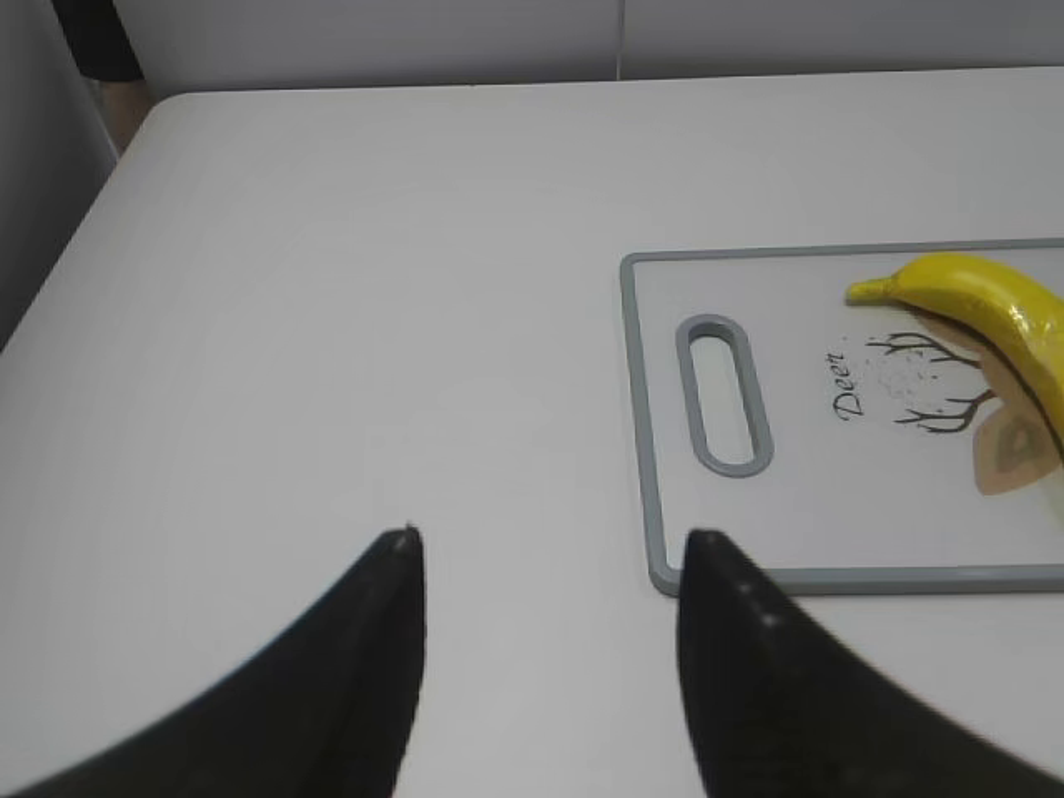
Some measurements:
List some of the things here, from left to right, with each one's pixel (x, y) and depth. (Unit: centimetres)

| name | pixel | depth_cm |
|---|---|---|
| white cutting board | [898, 439] | 41.1 |
| yellow banana | [1011, 310] | 42.6 |

